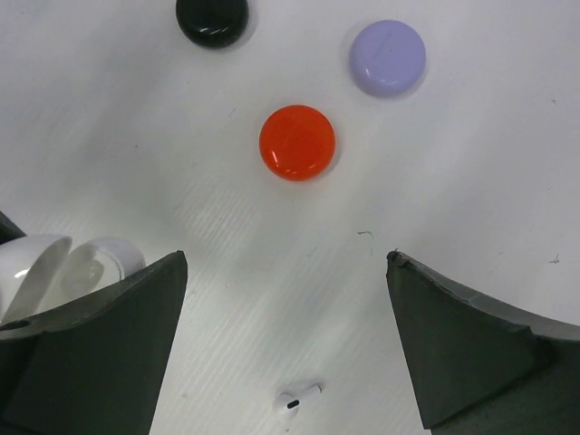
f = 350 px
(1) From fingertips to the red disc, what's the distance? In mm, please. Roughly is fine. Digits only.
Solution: 98
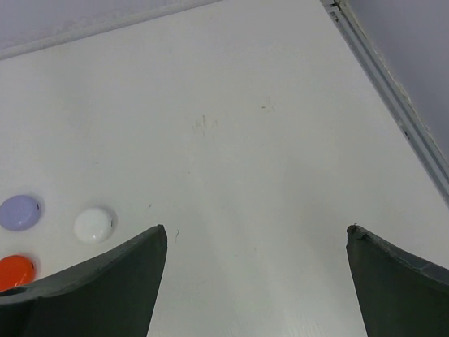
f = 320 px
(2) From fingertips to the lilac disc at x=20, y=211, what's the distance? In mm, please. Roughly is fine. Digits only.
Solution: 409
